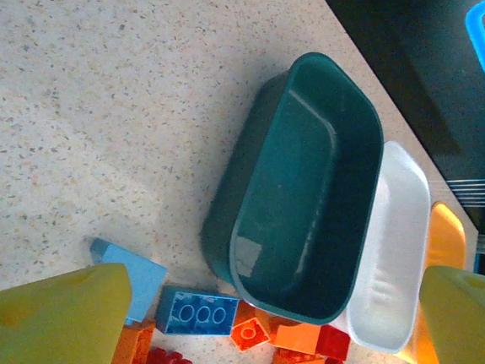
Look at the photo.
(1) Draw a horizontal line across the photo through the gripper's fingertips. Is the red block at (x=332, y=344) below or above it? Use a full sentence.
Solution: The red block at (x=332, y=344) appears below the gripper's fingertips in the photo.
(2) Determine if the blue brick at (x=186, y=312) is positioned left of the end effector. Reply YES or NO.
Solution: YES.
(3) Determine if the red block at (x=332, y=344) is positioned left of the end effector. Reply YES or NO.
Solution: NO.
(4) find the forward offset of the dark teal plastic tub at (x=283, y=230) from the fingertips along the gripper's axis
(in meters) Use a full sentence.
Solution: Measured along the approach axis, the fingertips are short of the dark teal plastic tub at (x=283, y=230) by 0.22 meters.
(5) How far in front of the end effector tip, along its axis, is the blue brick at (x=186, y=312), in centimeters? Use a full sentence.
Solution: Moving straight along its axis, the tool tip reaches the level of the blue brick at (x=186, y=312) after 11 centimeters.
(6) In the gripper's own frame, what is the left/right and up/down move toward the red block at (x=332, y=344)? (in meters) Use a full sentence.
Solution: To line the gripper up with the red block at (x=332, y=344) in its own frame, it should move 0.07 meters to the right and 0.29 meters down.
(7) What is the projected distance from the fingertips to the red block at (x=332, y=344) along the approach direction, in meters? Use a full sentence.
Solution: The forward offset of the red block at (x=332, y=344) from the gripper's fingertips along the gripper's axis is 0.17 meters.
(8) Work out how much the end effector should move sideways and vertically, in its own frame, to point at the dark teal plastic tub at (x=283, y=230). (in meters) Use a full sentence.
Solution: Aligning the claw with the dark teal plastic tub at (x=283, y=230) in gripper coordinates takes 0.01 meters to the right and 0.16 meters down.
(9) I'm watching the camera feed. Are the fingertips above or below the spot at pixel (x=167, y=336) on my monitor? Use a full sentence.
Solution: The fingertips appear above the spot at pixel (x=167, y=336) in the 2D image.
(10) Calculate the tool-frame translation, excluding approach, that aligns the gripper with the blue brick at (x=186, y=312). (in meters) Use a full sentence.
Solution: To line the gripper up with the blue brick at (x=186, y=312) in its own frame, it should move 0.07 meters to the left and 0.15 meters down.
